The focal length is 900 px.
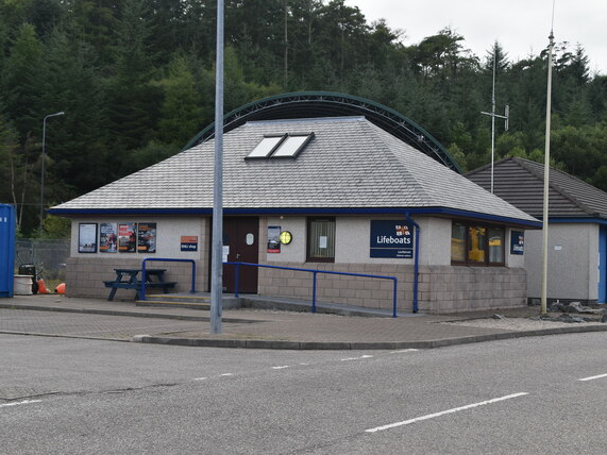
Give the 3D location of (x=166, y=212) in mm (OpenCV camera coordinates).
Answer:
(-4062, -457, 26539)

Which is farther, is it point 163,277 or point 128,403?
point 163,277

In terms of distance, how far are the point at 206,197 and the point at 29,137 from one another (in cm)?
4998

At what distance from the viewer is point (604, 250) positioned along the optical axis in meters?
33.3

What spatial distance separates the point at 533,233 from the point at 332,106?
13870 mm

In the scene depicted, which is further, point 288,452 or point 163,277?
point 163,277

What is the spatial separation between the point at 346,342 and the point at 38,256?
31.0m

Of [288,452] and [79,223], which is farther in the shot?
[79,223]

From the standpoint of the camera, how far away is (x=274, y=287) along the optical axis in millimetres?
25361

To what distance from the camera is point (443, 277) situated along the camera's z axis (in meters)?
24.2

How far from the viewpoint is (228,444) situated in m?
7.62

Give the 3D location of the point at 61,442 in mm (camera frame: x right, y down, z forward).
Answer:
(-2072, 1840, 7660)

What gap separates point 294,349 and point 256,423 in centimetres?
729

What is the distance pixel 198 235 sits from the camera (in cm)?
2652

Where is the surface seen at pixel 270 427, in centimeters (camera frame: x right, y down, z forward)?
(-31, 187, 836)

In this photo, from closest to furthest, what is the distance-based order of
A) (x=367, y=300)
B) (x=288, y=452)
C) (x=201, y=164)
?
(x=288, y=452) < (x=367, y=300) < (x=201, y=164)

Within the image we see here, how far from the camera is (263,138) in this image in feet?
98.5

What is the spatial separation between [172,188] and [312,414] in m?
19.5

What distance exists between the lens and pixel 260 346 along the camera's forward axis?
627 inches

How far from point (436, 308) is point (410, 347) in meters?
7.61

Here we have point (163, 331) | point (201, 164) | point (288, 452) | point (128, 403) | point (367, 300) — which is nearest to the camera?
point (288, 452)

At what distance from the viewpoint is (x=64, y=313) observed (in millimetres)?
22870

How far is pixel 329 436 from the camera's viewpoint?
7.98 metres
